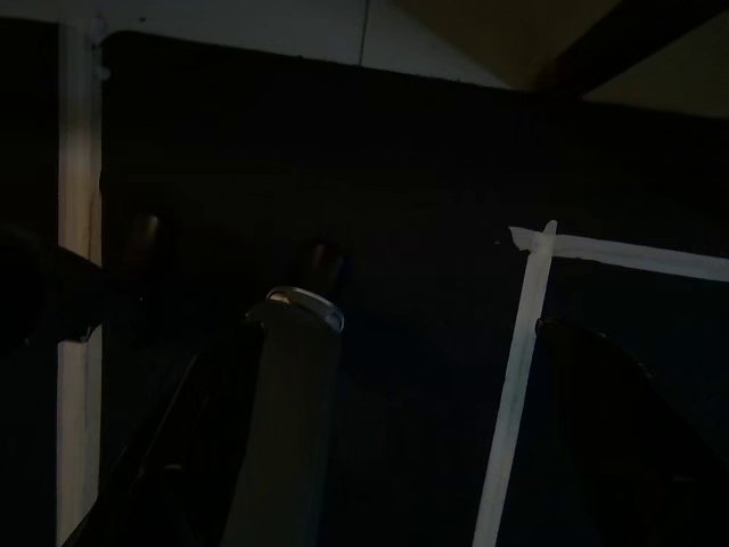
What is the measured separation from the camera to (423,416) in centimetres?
67.2

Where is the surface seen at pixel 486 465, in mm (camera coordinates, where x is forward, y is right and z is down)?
(681, 191, 295)

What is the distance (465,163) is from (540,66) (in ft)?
0.535

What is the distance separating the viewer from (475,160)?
0.625 metres

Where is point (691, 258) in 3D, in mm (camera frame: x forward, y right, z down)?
(626, 457, -10)

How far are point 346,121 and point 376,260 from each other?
0.192 m

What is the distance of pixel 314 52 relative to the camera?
61.9 cm

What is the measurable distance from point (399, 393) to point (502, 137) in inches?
15.13

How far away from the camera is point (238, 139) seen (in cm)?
63.1

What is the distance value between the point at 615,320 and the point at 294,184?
48.3 cm

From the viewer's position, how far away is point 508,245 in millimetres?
633

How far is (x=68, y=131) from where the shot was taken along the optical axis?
63.9cm

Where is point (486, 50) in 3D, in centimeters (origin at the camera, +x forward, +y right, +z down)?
(61.7, 17.3, -28.7)

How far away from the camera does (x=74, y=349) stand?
0.675m

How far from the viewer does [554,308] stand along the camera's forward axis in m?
0.640

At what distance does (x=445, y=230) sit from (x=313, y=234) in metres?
0.182

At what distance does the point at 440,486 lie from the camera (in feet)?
2.253

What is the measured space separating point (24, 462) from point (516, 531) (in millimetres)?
738
